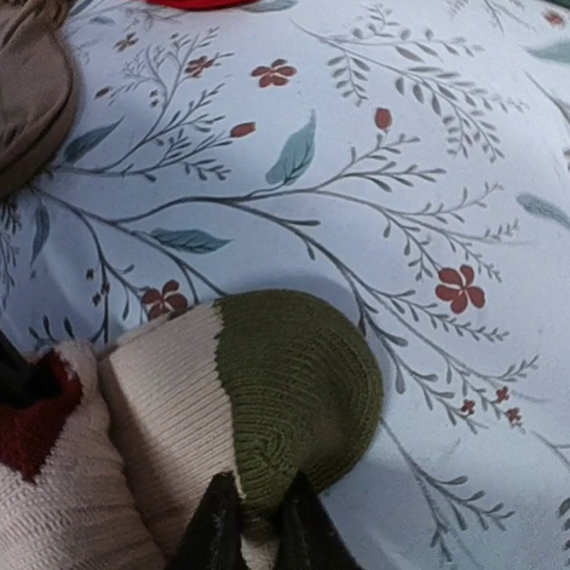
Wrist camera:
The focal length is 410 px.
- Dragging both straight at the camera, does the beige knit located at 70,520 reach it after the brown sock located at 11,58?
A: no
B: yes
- A
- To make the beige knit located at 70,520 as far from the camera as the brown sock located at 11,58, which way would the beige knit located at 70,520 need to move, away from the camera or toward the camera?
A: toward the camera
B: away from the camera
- B
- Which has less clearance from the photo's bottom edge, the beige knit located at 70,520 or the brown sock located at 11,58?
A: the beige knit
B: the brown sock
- A
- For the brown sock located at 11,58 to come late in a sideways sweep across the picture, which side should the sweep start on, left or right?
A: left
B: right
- B
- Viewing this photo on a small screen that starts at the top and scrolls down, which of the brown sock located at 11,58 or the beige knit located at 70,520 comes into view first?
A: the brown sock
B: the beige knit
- A
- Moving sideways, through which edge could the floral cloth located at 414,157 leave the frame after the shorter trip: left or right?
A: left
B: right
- B
